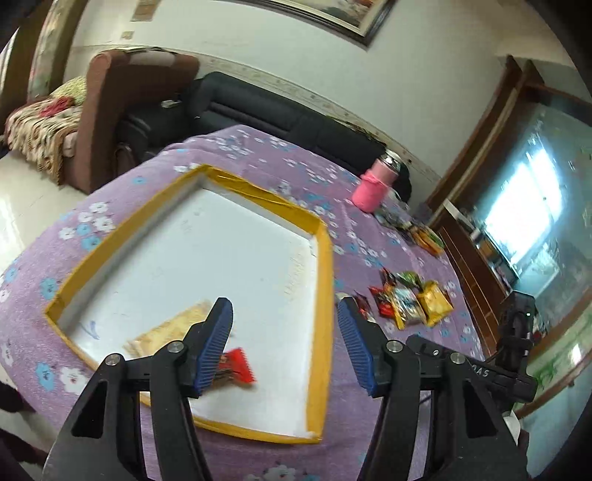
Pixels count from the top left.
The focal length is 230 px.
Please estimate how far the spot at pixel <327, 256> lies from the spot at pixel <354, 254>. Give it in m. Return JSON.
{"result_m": 0.138}

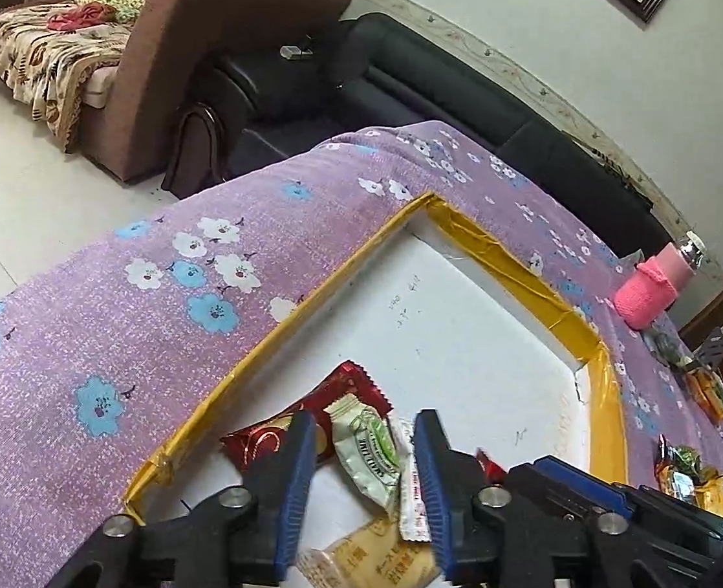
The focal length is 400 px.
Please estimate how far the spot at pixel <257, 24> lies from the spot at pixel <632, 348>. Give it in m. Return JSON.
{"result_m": 1.446}

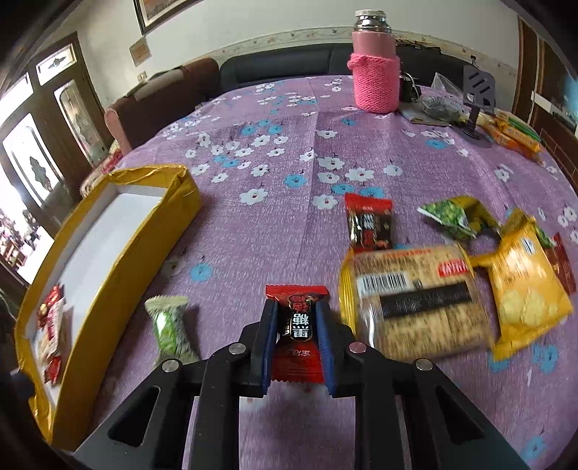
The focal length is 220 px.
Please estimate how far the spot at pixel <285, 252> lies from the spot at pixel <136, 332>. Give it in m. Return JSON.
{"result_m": 0.140}

